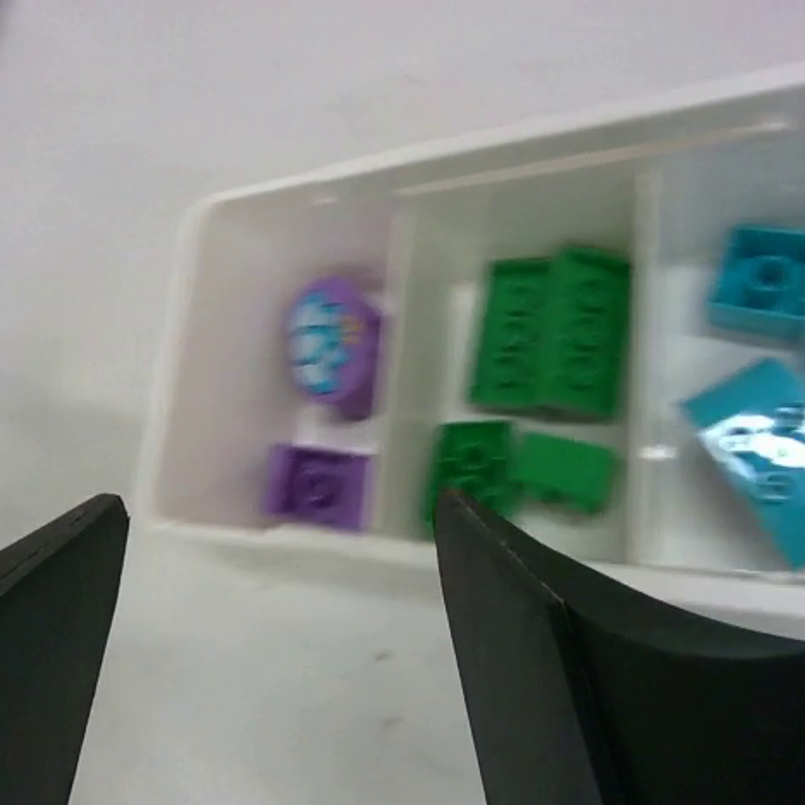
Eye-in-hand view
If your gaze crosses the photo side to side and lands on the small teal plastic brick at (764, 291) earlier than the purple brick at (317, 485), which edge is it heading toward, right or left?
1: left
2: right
1
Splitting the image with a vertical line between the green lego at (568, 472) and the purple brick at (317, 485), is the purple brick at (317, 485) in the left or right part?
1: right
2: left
2
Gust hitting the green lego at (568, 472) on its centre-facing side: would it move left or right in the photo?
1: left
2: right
2
